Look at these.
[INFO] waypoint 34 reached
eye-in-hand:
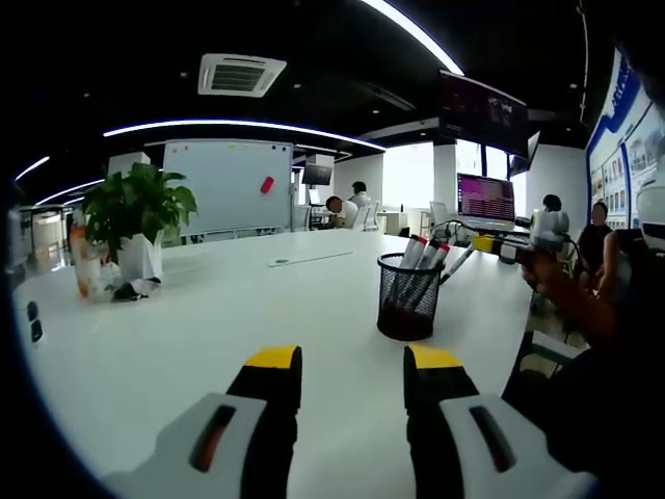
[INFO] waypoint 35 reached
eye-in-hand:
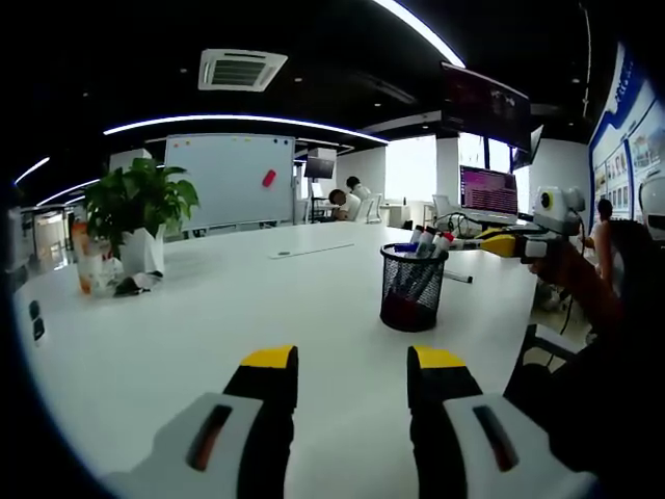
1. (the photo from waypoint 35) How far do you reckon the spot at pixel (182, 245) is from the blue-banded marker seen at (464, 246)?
About 0.98 m.
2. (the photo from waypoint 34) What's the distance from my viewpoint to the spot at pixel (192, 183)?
About 1.04 m.
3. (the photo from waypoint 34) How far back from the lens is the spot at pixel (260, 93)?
About 2.19 m.
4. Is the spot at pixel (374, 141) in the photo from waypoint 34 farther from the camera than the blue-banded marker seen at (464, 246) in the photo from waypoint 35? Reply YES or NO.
YES.
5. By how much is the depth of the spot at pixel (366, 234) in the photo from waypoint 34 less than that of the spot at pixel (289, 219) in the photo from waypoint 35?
0.29 m.
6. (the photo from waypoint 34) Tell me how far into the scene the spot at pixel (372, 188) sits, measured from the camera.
About 5.97 m.
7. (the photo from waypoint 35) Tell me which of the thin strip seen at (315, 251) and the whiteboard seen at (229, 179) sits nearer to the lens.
The thin strip.
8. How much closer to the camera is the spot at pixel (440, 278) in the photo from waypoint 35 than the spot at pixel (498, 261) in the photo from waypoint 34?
0.41 m.
